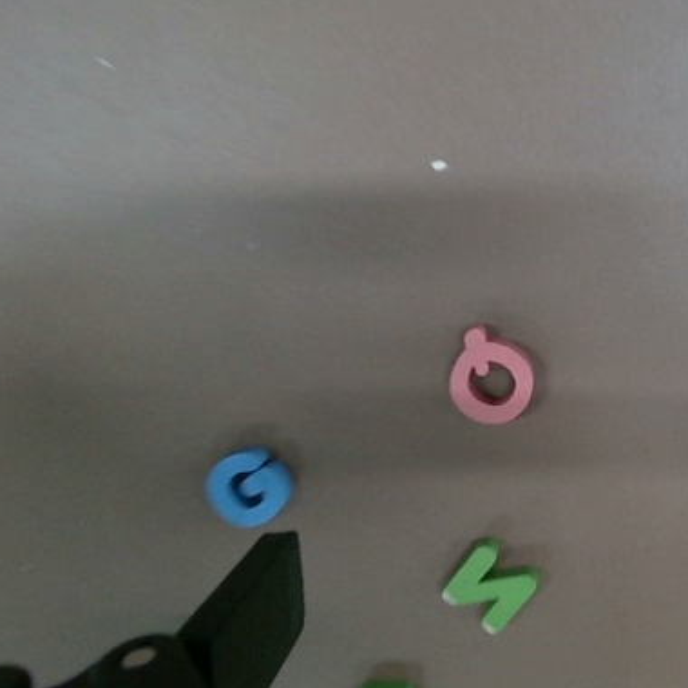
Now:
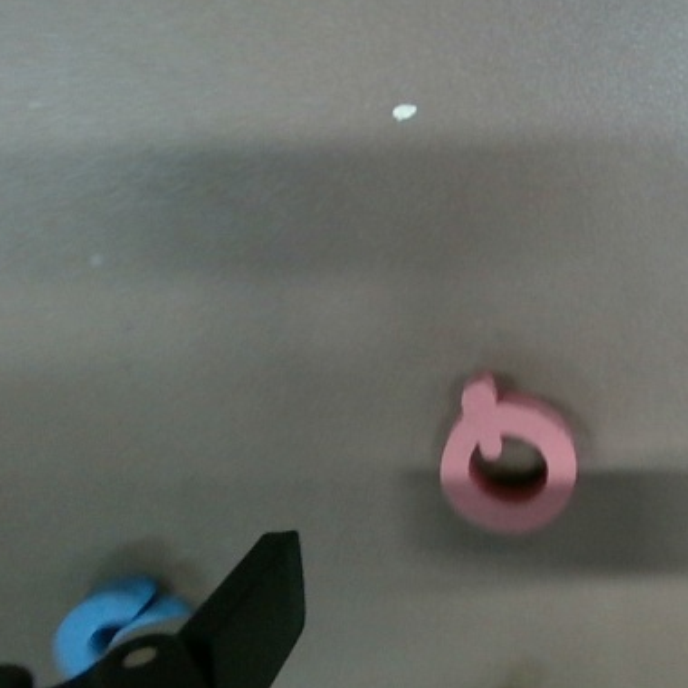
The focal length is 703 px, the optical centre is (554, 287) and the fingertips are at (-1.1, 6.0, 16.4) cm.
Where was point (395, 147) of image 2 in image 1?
[433, 186]
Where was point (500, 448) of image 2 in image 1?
[487, 370]
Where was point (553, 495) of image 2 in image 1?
[519, 400]
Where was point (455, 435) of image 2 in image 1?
[459, 361]
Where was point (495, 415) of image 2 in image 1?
[484, 350]
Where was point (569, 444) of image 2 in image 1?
[529, 370]
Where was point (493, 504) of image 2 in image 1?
[481, 404]
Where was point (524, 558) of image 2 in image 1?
[500, 443]
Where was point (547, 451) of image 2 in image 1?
[516, 373]
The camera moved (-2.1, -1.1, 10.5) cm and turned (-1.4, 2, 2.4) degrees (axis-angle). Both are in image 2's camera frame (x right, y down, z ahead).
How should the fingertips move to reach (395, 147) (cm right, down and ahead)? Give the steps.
Same point in image 1: (433, 186)
Lens distortion: small, but the parallax is too slight for a reliable depth
Estimated depth ≈ 15.8 cm
Right of the camera = (x - centre x) · depth / focal length = (395 - 554) · 15.8 / 703 = -3.6 cm
Down from the camera = (y - centre y) · depth / focal length = (147 - 287) · 15.8 / 703 = -3.1 cm
From the fingertips = (right, down, depth) - fingertips = (-3.6, -3.1, 15.8) - (-1.1, 6.0, 16.4) = (-2.5, -9.1, -0.6) cm
Would closing now pinch that exact spot? no
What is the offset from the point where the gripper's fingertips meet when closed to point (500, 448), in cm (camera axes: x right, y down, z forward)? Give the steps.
Same point in image 1: (487, 370)
Lens distortion: small
With the camera's turn undone = (487, 370) rotated by (1.4, -2, -2.4) degrees = (466, 356)
Disparity in y = 356 - 448 = -92 px
Pixels from centre = 356 - 287 = 69 px
Depth = (focal length · move down - pixels from centre · move ahead) / disparity = (703 · (-1.1) - 69 · 10.5) / (-92) = (-773.3 - 724.5) / (-92) = -1497.8 / (-92) = 16.3 cm
Right of the camera = (x - centre x) · depth / focal length = (500 - 554) · 16.3 / 703 = -1.3 cm
Down from the camera = (y - centre y) · depth / focal length = (448 - 287) · 16.3 / 703 = 3.7 cm
From the fingertips = (right, down, depth) - fingertips = (-1.3, 3.7, 16.3) - (-1.1, 6.0, 16.4) = (-0.2, -2.3, -0.1) cm
Would closing now pinch that exact spot? no
